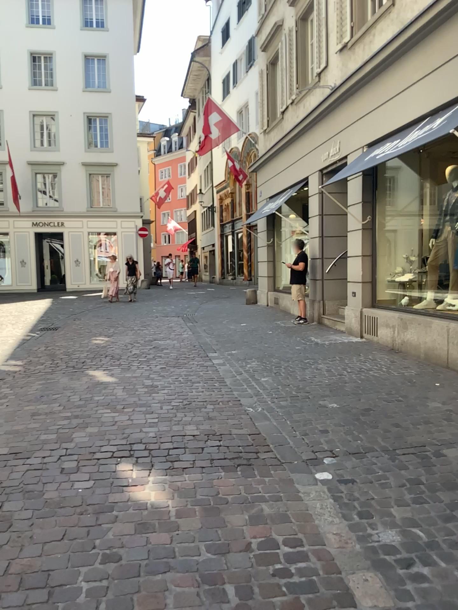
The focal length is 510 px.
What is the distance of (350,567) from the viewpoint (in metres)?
2.17

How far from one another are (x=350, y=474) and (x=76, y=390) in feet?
9.38

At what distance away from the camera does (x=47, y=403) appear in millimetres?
4508

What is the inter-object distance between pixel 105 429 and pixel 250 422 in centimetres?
115

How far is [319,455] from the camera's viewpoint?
3406 millimetres

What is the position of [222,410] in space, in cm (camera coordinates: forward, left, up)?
(444, 7, -93)

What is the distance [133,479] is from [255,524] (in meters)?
0.86

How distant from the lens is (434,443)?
3.53 metres

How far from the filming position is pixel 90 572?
212cm

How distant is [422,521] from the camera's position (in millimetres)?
2531

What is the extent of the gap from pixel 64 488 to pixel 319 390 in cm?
277

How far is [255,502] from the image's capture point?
272 centimetres

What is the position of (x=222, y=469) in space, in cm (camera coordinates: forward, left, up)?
(316, 5, -104)

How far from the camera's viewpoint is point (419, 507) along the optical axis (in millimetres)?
2672

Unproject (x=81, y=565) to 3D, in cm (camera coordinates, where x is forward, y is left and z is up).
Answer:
(217, 63, -112)

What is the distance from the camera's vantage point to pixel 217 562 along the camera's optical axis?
218 cm
